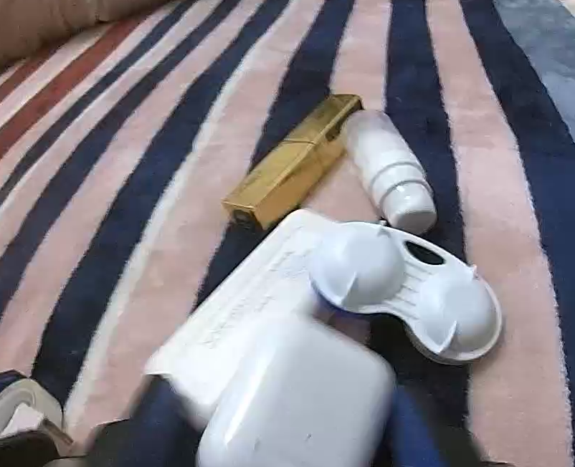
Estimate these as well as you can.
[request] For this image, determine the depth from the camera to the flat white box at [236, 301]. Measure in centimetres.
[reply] About 13.7 cm
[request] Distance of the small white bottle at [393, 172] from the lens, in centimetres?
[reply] About 16.0 cm
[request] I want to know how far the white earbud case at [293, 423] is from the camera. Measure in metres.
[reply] About 0.097 m
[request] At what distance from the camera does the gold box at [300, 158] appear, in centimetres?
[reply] About 18.8 cm
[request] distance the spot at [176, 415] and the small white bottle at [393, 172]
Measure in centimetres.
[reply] About 11.2 cm
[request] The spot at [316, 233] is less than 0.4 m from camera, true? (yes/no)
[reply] Yes
